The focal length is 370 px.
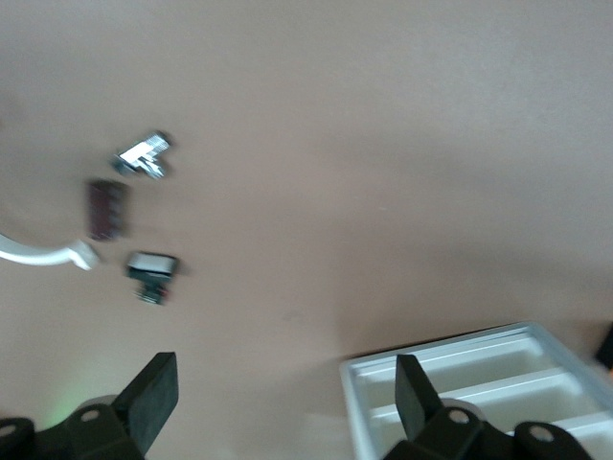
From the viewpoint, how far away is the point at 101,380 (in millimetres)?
501

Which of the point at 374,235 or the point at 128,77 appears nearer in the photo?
the point at 128,77

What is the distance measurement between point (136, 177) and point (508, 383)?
1.640 ft

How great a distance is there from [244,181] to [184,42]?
145 millimetres

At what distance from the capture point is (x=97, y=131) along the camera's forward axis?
0.372 meters

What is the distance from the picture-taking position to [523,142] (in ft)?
1.384

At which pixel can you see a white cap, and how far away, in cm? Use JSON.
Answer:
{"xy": [151, 270], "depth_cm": 41.0}

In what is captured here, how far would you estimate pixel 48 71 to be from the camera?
1.135ft

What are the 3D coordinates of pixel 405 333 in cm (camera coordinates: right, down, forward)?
(13.5, 14.0, 52.1)

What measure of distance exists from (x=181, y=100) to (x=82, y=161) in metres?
0.123

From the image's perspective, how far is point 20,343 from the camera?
0.465m

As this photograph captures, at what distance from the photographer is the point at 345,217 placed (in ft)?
1.436

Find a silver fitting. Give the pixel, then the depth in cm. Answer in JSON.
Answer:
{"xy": [144, 156], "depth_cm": 36.9}

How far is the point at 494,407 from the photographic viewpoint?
18.60 inches

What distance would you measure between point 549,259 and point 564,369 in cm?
14.0

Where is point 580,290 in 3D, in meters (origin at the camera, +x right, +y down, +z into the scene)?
(0.386, 0.081, 0.523)

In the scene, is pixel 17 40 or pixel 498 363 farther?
pixel 498 363

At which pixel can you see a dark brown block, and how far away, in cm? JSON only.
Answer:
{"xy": [105, 209], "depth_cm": 38.3}

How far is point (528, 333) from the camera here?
0.523 m

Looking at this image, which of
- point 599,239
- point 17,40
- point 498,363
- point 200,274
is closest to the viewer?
point 17,40
